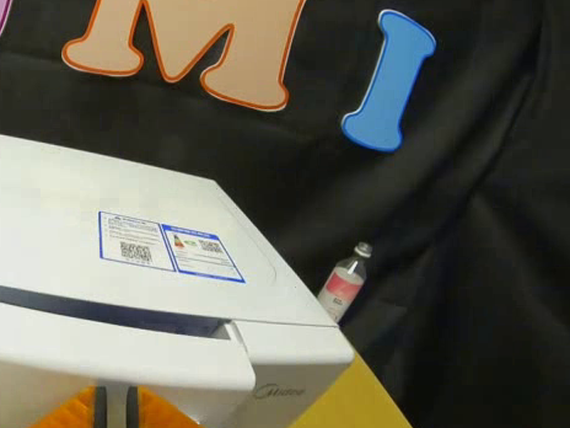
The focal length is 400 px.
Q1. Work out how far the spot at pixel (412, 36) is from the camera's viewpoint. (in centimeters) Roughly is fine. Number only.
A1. 60

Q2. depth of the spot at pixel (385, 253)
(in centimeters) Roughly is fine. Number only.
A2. 79

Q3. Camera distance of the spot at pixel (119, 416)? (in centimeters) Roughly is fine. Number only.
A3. 13

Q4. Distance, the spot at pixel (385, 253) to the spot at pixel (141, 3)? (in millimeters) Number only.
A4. 665

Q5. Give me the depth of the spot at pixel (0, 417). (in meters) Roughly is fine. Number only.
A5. 0.11

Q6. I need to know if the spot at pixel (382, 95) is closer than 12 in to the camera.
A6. No.

